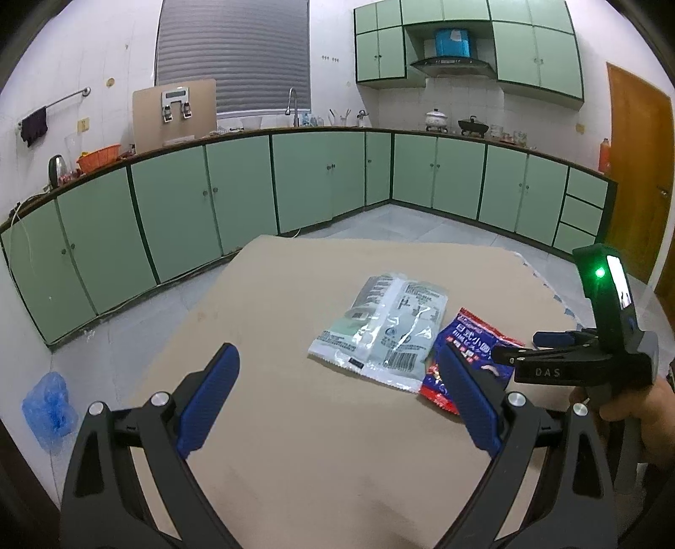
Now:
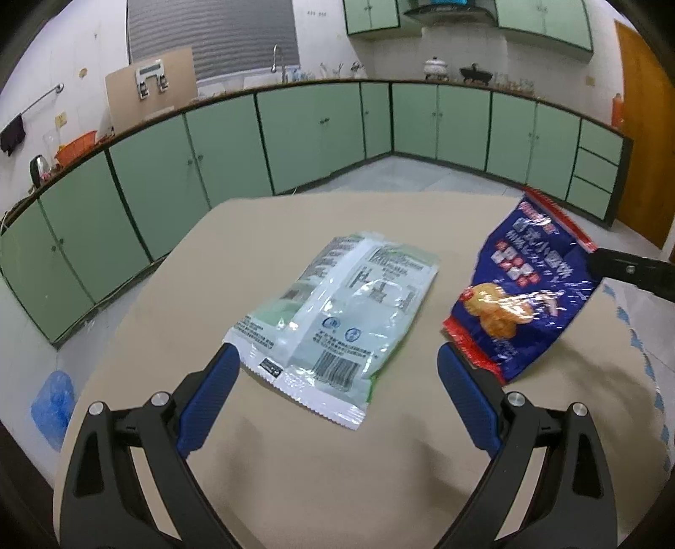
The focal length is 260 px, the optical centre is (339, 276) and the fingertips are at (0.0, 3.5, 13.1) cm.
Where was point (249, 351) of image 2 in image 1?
[336, 354]
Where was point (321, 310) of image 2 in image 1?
[383, 324]
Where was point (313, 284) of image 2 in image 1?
[372, 307]
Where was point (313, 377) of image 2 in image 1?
[385, 366]
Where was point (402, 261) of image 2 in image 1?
[425, 292]
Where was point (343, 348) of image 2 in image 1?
[401, 347]
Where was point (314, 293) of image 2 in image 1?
[375, 314]
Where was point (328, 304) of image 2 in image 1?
[387, 320]
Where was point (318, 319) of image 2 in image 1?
[382, 330]
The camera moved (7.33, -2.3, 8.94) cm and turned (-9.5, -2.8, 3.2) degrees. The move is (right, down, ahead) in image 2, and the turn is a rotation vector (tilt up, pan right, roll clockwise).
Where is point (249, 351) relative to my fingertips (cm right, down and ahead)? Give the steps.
Match in image 1: (336, 354)
Lens distortion: small
Corrected for the turn = (336, 354) rotated by (9.5, 2.8, -3.2) degrees = (352, 309)
Shift in x = 352 − 249 = 103 px
Pixels from centre = 352 − 339 = 13 px
Depth = (focal length × move right − pixels from centre × move ahead) ÷ shift = (260 × 7.33 − 13 × 8.94) ÷ 103 = (1905.8 − 116.22) ÷ 103 = 1789.58 ÷ 103 = 17.4 cm
Right of the camera ≈ -6.4 cm
Down from the camera ≈ 5.4 cm
Offset = (right, down, depth) − fingertips = (-6.4, 5.4, 17.4) − (0.0, 3.5, 13.1) = (-6.4, 1.9, 4.3) cm
Between the fingers? no
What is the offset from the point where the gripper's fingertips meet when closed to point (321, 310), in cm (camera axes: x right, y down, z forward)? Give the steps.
Match in image 1: (383, 324)
Lens distortion: small
Corrected for the turn = (383, 324) rotated by (9.5, 2.8, -3.2) degrees = (397, 278)
Shift in x = 397 − 321 = 76 px
Pixels from centre = 397 − 339 = 58 px
Depth = (focal length × move right − pixels from centre × move ahead) ÷ shift = (260 × 7.33 − 58 × 8.94) ÷ 76 = (1905.8 − 518.52) ÷ 76 = 1387.28 ÷ 76 = 18.3 cm
Right of the camera = (x − centre x) × depth ÷ focal length = (321 − 339) × 18.3 ÷ 260 = -1.3 cm
Down from the camera = (y − centre y) × depth ÷ focal length = (310 − 276) × 18.3 ÷ 260 = 2.4 cm
Offset = (right, down, depth) − fingertips = (-1.3, 2.4, 18.3) − (0.0, 3.5, 13.1) = (-1.3, -1.1, 5.2) cm
Between the fingers? no
